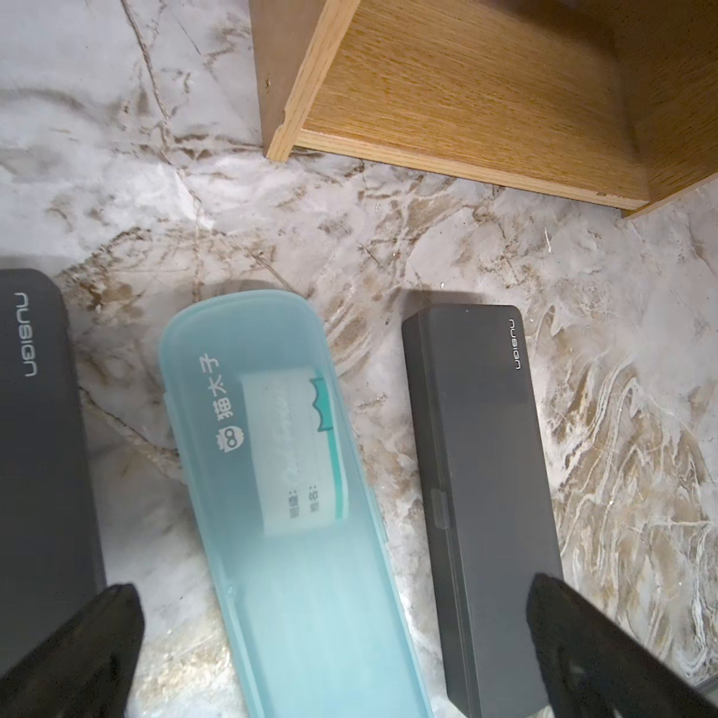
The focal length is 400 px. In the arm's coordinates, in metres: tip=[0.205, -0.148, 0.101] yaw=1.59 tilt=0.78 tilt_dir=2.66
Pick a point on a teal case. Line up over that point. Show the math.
Teal case: at (292, 529)
Going straight down, the gripper lands at: (255, 544)
Error right in the picture ≈ 0.015 m
Error up in the picture ≈ 0.004 m
Picture right, in the arm's axes = (cos(yaw), sin(yaw)) = (cos(1.59), sin(1.59)) = (-0.019, 1.000)
Picture up, in the arm's axes = (-sin(yaw), cos(yaw)) = (-1.000, -0.019)
Move = error right * picture right + error up * picture up = 0.015 * (-0.019, 1.000) + 0.004 * (-1.000, -0.019) = (-0.004, 0.015) m
Target = tip + move = (0.205, -0.148) + (-0.004, 0.015) = (0.201, -0.133) m
Distance to move = sqrt((-0.004)^2 + 0.015^2) = 0.016 m
Lined up before moving (within 0.02 m)? 0.016 < 0.02, so yes
